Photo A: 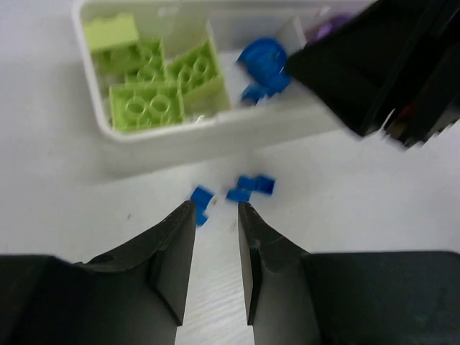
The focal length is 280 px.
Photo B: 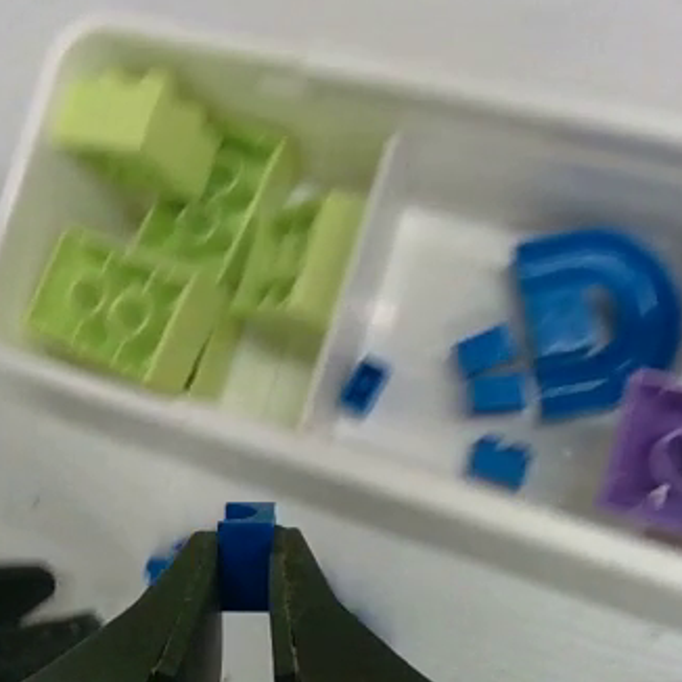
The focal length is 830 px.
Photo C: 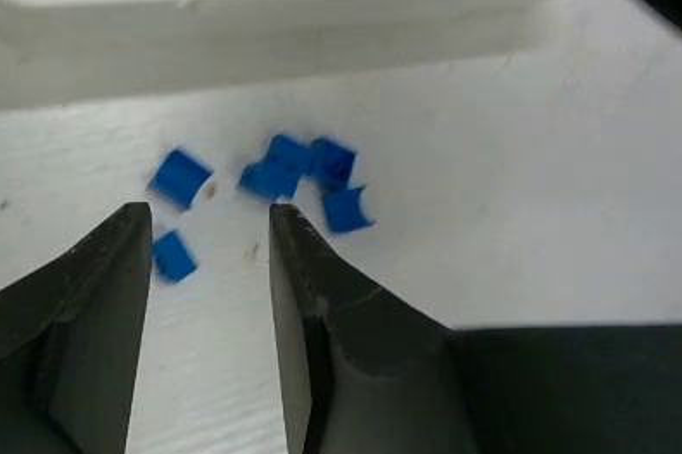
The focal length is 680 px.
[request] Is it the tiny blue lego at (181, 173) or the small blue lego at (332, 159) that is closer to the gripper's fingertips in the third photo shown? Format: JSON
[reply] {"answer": "tiny blue lego"}
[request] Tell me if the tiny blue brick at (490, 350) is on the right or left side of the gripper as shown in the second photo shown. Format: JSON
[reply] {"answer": "right"}
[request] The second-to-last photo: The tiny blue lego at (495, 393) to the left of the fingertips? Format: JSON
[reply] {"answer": false}
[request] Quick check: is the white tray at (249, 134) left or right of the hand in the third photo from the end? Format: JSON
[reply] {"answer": "right"}
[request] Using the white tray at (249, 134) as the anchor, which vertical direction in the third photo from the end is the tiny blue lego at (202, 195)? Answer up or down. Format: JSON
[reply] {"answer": "down"}
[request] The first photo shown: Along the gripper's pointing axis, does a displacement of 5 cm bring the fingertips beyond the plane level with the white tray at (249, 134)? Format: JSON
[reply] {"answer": false}
